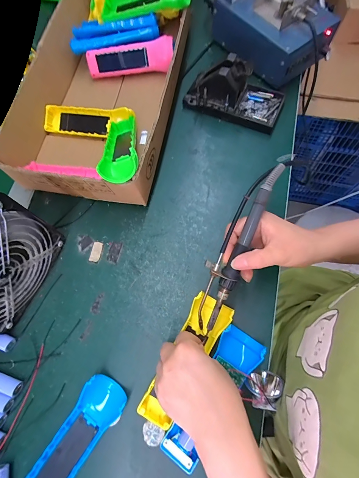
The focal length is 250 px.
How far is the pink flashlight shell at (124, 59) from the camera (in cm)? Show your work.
Opposite edges: (88, 70), (173, 52)
Physical span ≈ 15.1 cm
Span in pixels = √((173 - 88)² + (70 - 52)²) = 87 px
Depth = focal length · physical span / span in pixels = 250 · 15.1 / 87 = 43.4 cm
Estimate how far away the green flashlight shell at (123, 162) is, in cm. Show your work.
Opposite edges: (133, 114), (110, 183)
Physical span ≈ 10.3 cm
Span in pixels = √((133 - 110)² + (183 - 114)²) = 73 px
Depth = focal length · physical span / span in pixels = 250 · 10.3 / 73 = 35.3 cm
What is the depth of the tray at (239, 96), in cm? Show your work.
Opposite edges: (196, 78), (283, 105)
Physical span ≈ 14.7 cm
Span in pixels = √((283 - 196)² + (105 - 78)²) = 91 px
Depth = focal length · physical span / span in pixels = 250 · 14.7 / 91 = 40.4 cm
